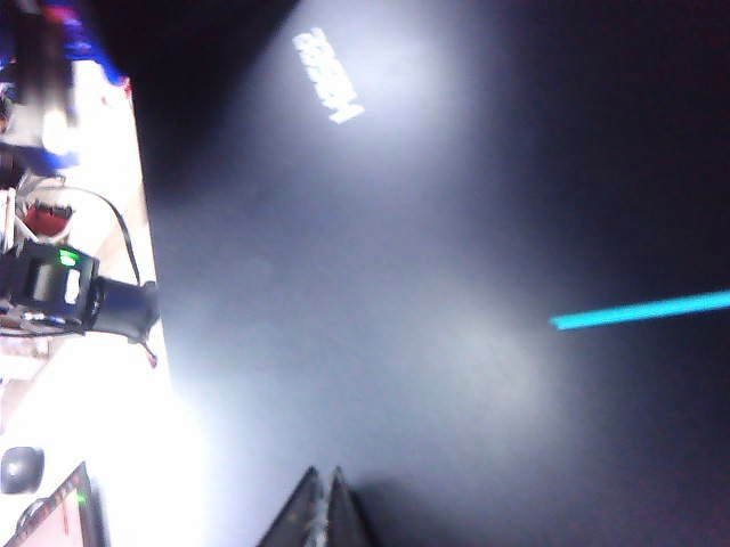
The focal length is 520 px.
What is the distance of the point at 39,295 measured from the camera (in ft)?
1.495

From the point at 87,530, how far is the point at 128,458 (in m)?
0.072

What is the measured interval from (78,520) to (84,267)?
250 millimetres

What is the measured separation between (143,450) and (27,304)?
17.1 cm

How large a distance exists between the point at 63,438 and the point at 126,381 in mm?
155

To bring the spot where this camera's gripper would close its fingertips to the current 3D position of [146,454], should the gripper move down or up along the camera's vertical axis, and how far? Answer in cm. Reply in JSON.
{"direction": "down", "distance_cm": 13.7}

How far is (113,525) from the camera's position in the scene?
0.499 m

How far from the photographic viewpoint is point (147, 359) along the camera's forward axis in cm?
53.9

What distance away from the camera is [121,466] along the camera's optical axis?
0.520 meters

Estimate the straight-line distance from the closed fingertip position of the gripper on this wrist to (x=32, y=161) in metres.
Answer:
0.118

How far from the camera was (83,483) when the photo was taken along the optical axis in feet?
1.731

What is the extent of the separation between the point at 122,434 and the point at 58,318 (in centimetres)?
14.3

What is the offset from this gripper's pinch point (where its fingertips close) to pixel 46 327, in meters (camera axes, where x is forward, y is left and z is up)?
(0.390, 0.294, -0.015)

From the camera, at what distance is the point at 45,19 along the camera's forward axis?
0.157 m

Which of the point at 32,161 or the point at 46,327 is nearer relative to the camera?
the point at 32,161

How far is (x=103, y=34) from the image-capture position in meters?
0.170

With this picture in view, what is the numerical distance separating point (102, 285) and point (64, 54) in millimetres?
385

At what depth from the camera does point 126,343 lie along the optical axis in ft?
1.896

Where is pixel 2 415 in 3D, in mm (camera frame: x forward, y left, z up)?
(762, 542, -211)

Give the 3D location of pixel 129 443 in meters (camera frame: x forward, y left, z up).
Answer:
(0.522, 0.242, -0.172)

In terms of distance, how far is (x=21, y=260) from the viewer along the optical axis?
17.83 inches

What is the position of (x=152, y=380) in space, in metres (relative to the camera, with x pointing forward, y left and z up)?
(0.526, 0.221, -0.109)
